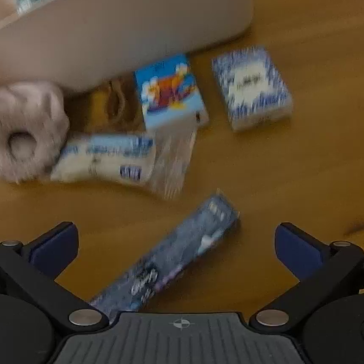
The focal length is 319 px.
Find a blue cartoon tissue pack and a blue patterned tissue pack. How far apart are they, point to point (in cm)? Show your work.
Blue cartoon tissue pack: at (170, 91), depth ≈ 24.3 cm
Blue patterned tissue pack: at (251, 87), depth ≈ 22.8 cm
Gap across the image ≈ 6.0 cm
Depth gap = 24.3 - 22.8 = 1.5 cm
Distance = √(gap across the image² + depth gap²) = √(6.0² + 1.5²) = 6.2 cm
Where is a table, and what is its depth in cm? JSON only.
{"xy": [331, 176], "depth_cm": 20.6}
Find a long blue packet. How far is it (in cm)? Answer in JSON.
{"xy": [170, 265], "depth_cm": 18.0}
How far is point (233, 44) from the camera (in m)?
0.28
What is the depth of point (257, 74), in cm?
23.2
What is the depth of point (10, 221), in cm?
25.5
